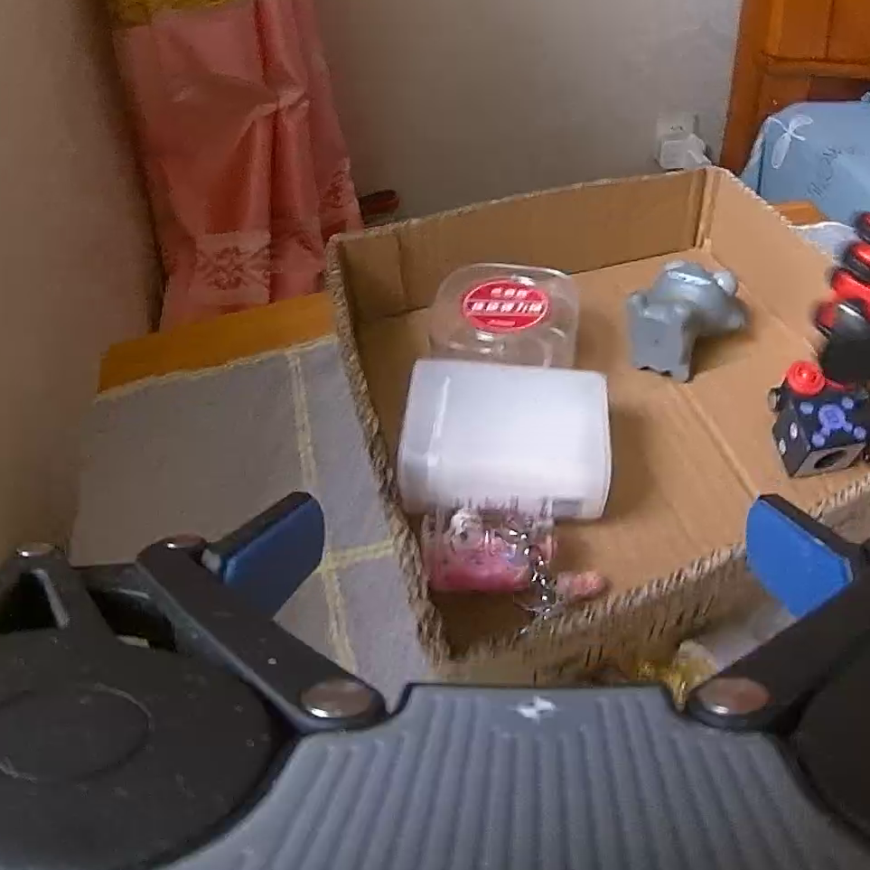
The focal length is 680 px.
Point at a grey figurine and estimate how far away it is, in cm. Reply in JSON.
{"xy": [679, 313], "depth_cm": 32.1}
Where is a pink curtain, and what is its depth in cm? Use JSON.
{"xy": [228, 97], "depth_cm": 61.1}
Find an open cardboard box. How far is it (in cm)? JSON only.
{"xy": [725, 223], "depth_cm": 42.0}
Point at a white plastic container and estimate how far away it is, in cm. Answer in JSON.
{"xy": [503, 440], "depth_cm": 26.0}
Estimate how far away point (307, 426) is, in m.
0.336
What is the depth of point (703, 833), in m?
0.043
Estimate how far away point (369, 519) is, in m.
0.297
